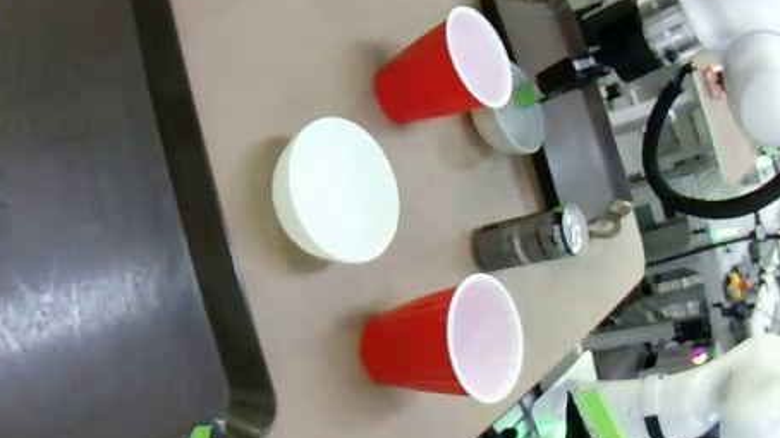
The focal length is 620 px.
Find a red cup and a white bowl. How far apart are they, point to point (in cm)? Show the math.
Red cup: at (450, 340), depth ≈ 42.3 cm
White bowl: at (337, 194), depth ≈ 45.9 cm
Offset in the image plane ≈ 12.9 cm
Depth offset = 45.9 − 42.3 = 3.6 cm
Distance = √(offset in the image plane² + depth offset²) = √(12.9² + 3.6²) = 13.4 cm
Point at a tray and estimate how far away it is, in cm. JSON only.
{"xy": [35, 318], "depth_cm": 31.8}
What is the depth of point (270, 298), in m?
0.450
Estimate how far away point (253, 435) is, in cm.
38.4
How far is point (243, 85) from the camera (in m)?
0.479
